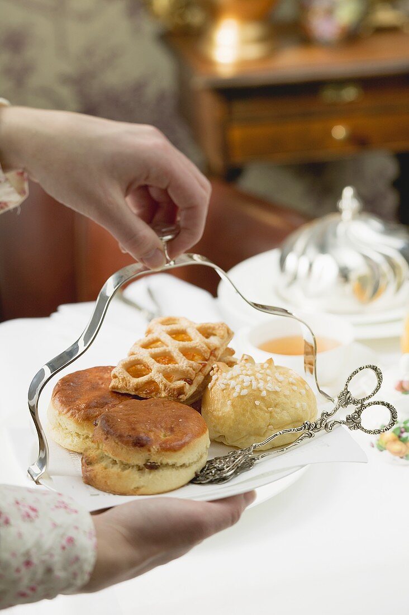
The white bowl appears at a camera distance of 90.7 centimetres.
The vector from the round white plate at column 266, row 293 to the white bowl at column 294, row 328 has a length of 18.4 centimetres.
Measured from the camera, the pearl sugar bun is 72.4 centimetres away.
